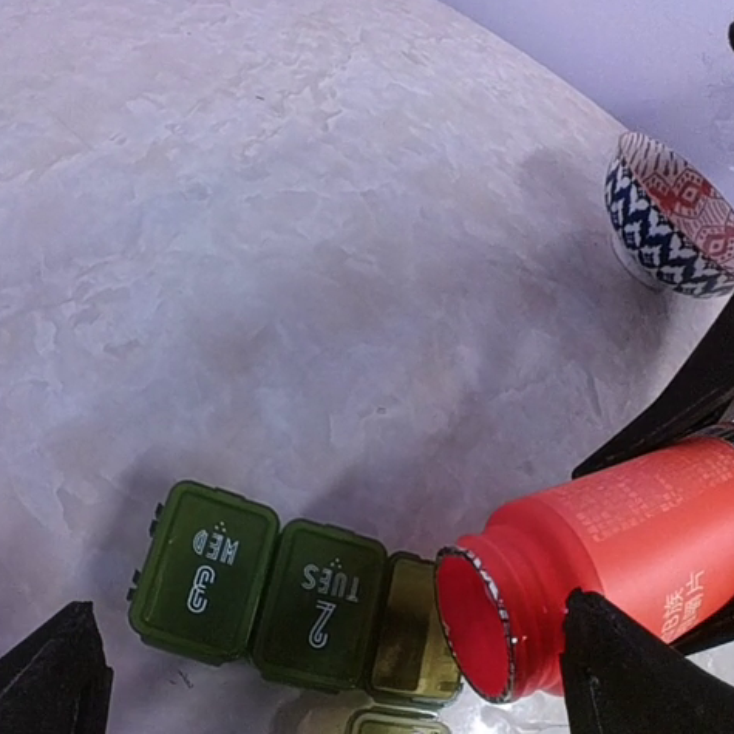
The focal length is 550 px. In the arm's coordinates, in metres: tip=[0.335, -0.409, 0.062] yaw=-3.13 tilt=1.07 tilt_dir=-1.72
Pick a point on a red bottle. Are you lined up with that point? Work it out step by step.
Red bottle: pixel (669, 532)
Spot straight below the gripper: (299, 645)
Offset right in the image: about 0.071 m
Offset up in the image: about 0.013 m
Image right, in the arm's axes = (cos(yaw), sin(yaw)) = (cos(-3.13), sin(-3.13)) = (-1.000, -0.012)
Image up, in the arm's axes = (-sin(yaw), cos(yaw)) = (0.012, -1.000)
Move = offset right * image right + offset up * image up = 0.071 * (-1.000, -0.012) + 0.013 * (0.012, -1.000) = (-0.071, -0.014) m
New position = tip + move = (0.335, -0.409) + (-0.071, -0.014) = (0.264, -0.423) m
Distance to move = sqrt((-0.071)^2 + (-0.014)^2) = 0.072 m
Lined up (within 0.02 m)? 0.072 >= 0.02, so no
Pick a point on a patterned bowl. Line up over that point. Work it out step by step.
Patterned bowl: pixel (683, 240)
Spot straight below the gripper: (299, 645)
Offset right in the image: about 0.184 m
Offset up in the image: about 0.162 m
Image right, in the arm's axes = (cos(yaw), sin(yaw)) = (cos(-3.13), sin(-3.13)) = (-1.000, -0.012)
Image up, in the arm's axes = (-sin(yaw), cos(yaw)) = (0.012, -1.000)
Move = offset right * image right + offset up * image up = 0.184 * (-1.000, -0.012) + 0.162 * (0.012, -1.000) = (-0.182, -0.164) m
New position = tip + move = (0.335, -0.409) + (-0.182, -0.164) = (0.153, -0.573) m
Distance to move = sqrt((-0.182)^2 + (-0.164)^2) = 0.245 m
Already lined up (within 0.02 m)? 0.245 >= 0.02, so no
